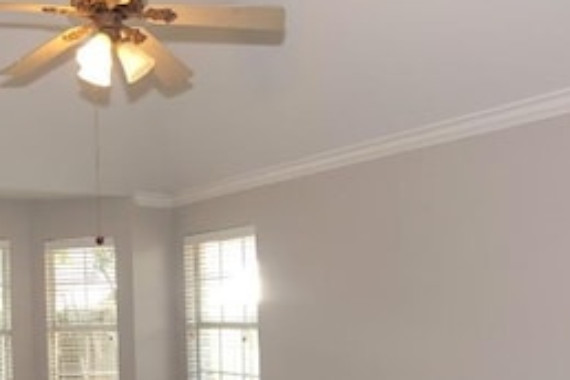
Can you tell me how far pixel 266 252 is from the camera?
5348 millimetres

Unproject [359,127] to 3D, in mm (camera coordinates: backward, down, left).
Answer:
(-4518, -370, -440)

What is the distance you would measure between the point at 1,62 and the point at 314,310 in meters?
2.62

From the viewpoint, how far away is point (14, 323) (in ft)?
18.9

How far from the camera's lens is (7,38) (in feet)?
13.5

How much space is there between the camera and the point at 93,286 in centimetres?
589

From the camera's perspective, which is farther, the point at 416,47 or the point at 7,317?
the point at 7,317

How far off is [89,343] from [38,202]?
51.4 inches

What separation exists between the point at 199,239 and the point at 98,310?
108cm

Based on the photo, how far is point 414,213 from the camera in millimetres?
4389

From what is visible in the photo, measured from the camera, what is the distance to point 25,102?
468 centimetres

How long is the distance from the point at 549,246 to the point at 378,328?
1210 millimetres

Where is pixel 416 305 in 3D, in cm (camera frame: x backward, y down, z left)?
(-431, 72, -78)

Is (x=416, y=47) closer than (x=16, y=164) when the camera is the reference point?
Yes

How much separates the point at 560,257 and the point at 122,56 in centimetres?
237

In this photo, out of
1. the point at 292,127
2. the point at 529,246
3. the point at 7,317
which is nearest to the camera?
the point at 529,246

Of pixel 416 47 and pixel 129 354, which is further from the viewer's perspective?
pixel 129 354

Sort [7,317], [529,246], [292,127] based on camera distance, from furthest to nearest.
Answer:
[7,317] → [292,127] → [529,246]

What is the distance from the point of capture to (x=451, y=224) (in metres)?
4.18

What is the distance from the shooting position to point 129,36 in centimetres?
275

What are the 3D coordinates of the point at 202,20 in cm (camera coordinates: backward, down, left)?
(-275, -63, 33)

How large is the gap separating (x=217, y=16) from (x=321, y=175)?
2.36 m

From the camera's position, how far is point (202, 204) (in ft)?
19.6
